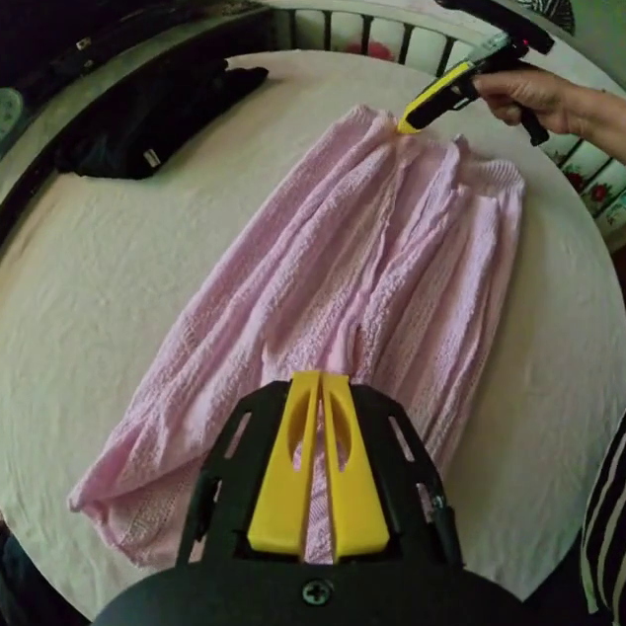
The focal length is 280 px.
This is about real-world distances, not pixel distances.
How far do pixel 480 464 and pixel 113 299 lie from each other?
15.64 inches

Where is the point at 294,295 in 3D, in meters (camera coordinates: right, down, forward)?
(-0.015, -0.015, 0.234)

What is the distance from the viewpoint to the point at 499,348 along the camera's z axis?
237 millimetres

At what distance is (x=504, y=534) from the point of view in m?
0.170

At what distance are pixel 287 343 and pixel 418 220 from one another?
178 millimetres

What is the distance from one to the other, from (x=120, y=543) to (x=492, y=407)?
0.361 m

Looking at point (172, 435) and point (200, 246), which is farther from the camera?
point (200, 246)

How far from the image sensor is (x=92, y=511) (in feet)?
0.498

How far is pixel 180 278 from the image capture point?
259mm

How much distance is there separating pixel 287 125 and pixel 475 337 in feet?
1.178

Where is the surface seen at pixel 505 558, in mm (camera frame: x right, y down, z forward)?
(196, 231, 159)

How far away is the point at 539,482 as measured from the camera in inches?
7.42

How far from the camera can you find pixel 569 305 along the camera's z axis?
262 millimetres

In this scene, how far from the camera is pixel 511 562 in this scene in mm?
157

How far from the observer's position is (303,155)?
0.326 metres

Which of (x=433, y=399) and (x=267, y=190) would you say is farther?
(x=267, y=190)

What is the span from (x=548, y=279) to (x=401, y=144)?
0.810 feet

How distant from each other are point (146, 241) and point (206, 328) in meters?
0.147

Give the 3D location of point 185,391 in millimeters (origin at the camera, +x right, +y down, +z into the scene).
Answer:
(-106, 60, 209)

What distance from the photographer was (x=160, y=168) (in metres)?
0.326
